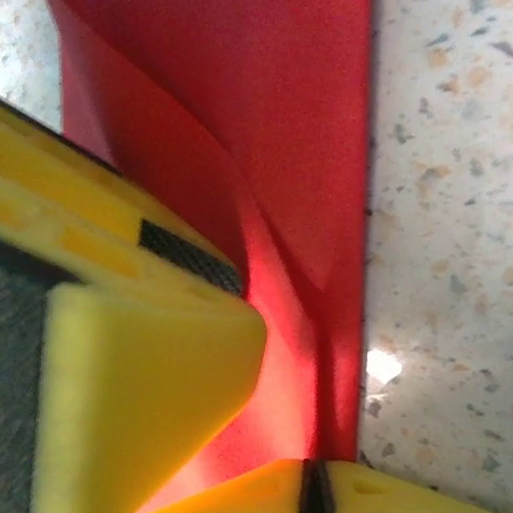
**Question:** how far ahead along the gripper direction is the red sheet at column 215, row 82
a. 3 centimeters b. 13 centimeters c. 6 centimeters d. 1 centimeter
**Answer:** a. 3 centimeters

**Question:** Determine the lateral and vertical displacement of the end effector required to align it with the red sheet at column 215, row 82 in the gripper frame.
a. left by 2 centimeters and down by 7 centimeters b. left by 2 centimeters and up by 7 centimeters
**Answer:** b. left by 2 centimeters and up by 7 centimeters

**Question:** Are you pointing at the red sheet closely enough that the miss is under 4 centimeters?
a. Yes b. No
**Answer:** b. No

